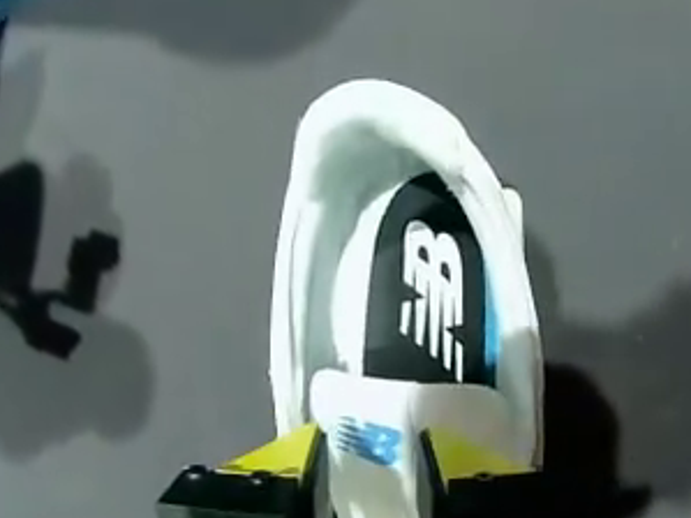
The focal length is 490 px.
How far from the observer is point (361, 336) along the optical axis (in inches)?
6.30

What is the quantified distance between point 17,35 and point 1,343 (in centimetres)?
30.8

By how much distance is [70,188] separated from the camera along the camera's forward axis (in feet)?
1.019

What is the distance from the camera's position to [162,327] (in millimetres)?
268

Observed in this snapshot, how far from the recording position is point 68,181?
313 millimetres

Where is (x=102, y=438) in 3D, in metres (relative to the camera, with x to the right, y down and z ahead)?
(-0.156, 0.113, 0.269)

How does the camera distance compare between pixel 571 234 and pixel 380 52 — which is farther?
pixel 380 52

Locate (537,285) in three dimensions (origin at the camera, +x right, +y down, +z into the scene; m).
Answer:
(0.088, 0.013, 0.214)

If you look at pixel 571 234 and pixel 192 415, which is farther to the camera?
pixel 192 415

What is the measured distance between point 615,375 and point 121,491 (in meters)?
0.289

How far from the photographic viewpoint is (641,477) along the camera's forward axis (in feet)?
0.602

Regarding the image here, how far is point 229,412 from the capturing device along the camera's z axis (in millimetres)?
247

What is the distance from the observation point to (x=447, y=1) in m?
0.253

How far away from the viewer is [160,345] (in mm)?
266

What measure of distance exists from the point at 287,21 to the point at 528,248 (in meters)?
0.200

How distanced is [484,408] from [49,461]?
0.309 meters

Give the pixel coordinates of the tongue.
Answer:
(368, 442)

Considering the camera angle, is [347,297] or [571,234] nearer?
[347,297]
